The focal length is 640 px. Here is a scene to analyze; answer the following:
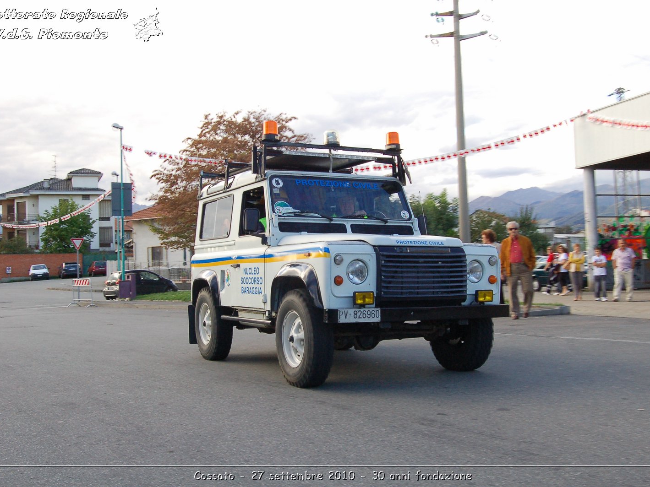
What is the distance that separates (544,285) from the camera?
2070 cm

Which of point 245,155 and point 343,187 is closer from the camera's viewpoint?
point 343,187

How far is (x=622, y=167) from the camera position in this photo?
20266 mm

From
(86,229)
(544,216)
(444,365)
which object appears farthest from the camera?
(86,229)

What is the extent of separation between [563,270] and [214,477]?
16.9 metres

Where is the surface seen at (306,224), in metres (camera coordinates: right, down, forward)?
(-0.21, -0.22, 7.36)

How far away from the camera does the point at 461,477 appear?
3.85 m

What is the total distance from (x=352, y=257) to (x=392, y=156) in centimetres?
267

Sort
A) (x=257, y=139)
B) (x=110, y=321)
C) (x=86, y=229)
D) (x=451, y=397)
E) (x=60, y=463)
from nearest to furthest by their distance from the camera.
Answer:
(x=60, y=463), (x=451, y=397), (x=110, y=321), (x=257, y=139), (x=86, y=229)

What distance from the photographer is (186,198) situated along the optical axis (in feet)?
81.3

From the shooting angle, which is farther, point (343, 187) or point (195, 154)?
point (195, 154)

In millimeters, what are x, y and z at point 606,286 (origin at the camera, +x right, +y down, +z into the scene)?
(8654, 1317, 19527)

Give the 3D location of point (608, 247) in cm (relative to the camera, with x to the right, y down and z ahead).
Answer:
(905, 14, 2026)

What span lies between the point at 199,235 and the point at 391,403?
15.2 ft

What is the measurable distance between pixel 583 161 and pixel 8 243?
64.2m

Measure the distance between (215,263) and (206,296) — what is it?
0.48 meters

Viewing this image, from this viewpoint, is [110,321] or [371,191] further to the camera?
[110,321]

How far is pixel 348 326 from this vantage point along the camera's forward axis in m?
6.28

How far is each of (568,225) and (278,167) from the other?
18.6 metres

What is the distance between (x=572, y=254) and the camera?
1710 cm

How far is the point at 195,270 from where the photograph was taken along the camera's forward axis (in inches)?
361

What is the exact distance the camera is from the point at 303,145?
7.59 metres

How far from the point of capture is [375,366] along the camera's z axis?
791cm
